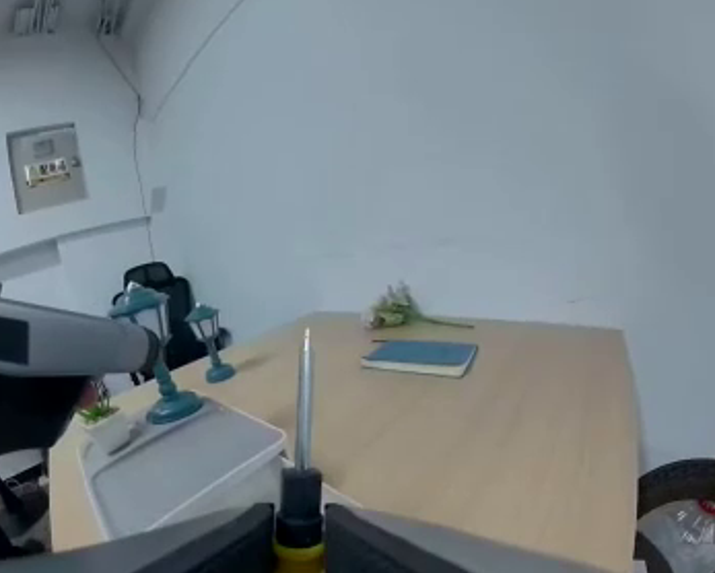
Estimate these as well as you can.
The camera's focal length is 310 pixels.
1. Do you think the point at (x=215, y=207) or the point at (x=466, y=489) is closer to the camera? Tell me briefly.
Looks like the point at (x=466, y=489).
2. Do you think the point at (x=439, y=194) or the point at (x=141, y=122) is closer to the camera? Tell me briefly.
Looks like the point at (x=439, y=194).
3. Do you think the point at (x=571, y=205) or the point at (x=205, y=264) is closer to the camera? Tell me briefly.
Looks like the point at (x=571, y=205).
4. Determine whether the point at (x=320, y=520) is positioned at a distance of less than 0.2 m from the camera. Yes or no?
yes
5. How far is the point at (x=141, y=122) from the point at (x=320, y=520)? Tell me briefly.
About 2.663 m, straight-line.
